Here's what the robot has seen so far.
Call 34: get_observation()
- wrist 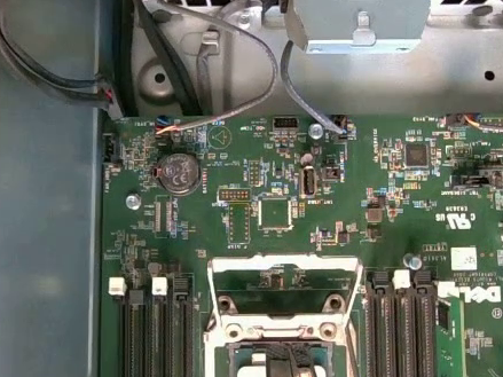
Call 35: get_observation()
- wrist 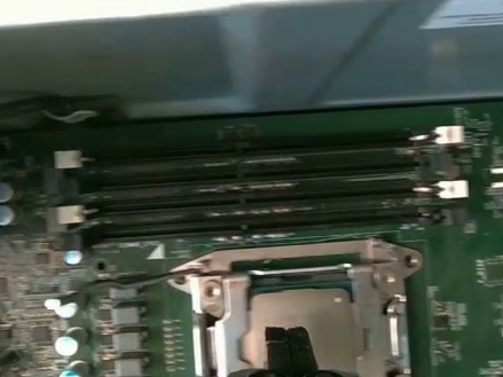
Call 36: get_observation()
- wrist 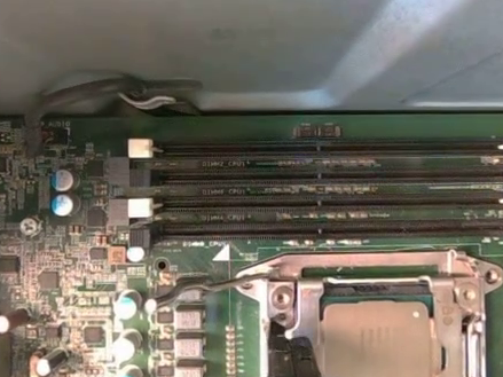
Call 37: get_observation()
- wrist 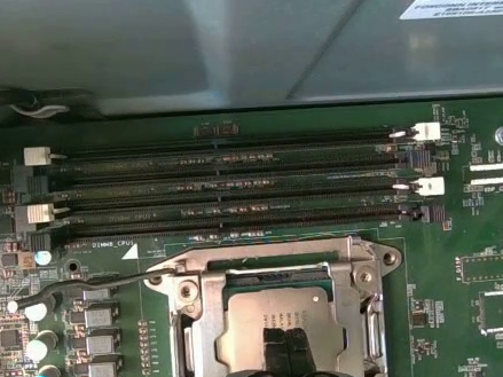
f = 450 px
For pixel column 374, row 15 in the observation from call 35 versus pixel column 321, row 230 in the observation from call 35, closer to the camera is pixel column 374, row 15 in the observation from call 35.
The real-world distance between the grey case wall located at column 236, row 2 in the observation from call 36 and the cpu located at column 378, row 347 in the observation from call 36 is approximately 0.134 m.
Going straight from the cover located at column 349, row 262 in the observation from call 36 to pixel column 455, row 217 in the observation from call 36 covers 0.043 m.
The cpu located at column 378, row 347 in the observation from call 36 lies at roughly 0.166 m from the camera.
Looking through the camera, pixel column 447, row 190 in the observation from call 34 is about 0.232 m away.
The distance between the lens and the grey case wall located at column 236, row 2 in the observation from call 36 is 0.080 m.
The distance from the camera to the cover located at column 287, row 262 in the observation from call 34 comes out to 0.231 m.
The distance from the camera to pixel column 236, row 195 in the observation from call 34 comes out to 0.234 m.
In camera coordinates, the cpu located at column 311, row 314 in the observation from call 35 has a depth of 0.178 m.
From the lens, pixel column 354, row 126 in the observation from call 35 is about 0.182 m away.
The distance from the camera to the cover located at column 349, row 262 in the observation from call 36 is 0.172 m.
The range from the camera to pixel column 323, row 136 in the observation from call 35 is 0.182 m.
